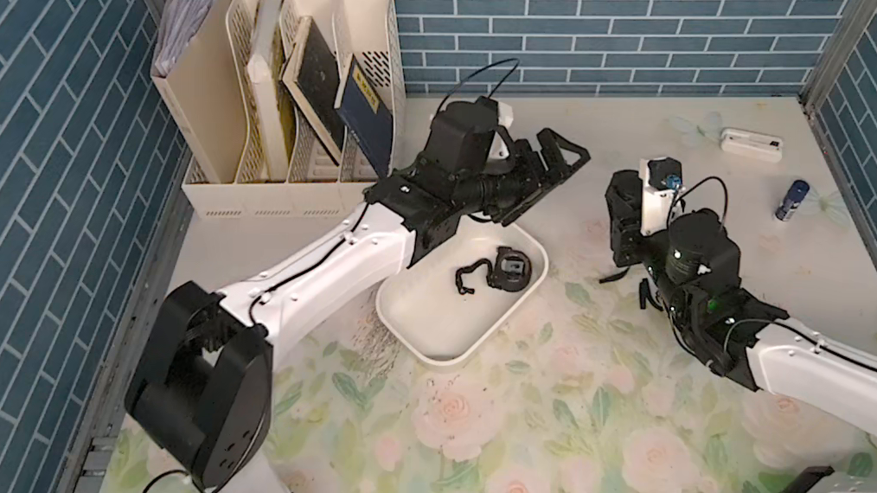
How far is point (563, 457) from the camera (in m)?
0.82
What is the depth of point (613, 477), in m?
0.81
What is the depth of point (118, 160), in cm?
98.5
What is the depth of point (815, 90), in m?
1.24
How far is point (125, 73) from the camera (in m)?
0.99
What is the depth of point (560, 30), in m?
1.15
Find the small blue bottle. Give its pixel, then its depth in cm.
(799, 189), 99.2 cm
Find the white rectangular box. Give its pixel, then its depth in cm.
(769, 147), 113.9 cm
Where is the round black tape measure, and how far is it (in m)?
(511, 269), 0.957 m
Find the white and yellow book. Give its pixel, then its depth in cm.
(265, 68), 89.5 cm
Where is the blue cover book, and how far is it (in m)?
(368, 122), 1.051 m
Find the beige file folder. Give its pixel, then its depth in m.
(195, 67), 0.878 m
